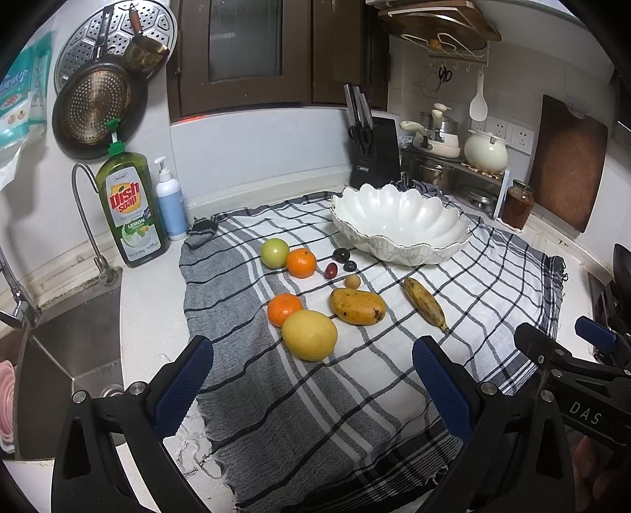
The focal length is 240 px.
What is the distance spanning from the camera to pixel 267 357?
26.2 centimetres

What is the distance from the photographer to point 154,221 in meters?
0.396

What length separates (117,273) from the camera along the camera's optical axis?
0.397m

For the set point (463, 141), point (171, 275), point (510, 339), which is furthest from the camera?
point (463, 141)

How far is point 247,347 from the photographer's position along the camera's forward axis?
10.56 inches

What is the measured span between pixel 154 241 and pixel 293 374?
1.240 feet

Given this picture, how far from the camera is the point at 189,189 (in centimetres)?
50.2

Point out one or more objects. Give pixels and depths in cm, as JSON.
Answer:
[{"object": "white scalloped bowl", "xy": [394, 233], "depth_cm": 49.3}, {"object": "browned banana", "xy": [425, 303], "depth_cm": 30.6}, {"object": "orange", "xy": [285, 309], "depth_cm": 28.7}, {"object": "green apple", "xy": [275, 253], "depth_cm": 37.7}, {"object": "checked cloth", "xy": [355, 395], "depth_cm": 22.9}, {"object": "knife block", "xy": [375, 154], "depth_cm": 62.3}]

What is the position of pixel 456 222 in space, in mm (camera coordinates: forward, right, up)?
(444, 305, 98)

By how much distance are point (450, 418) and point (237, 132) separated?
616 mm

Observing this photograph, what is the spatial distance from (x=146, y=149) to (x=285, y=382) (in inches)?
20.61

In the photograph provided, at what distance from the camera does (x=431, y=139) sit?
65.4cm

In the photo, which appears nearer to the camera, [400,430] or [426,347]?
[426,347]

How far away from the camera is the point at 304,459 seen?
173mm

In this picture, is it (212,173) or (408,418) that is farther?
(212,173)

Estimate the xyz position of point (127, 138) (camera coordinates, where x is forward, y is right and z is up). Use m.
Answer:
(0.343, -0.390, 0.273)

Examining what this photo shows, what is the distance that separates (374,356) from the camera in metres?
0.268

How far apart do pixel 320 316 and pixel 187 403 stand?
7.55 inches
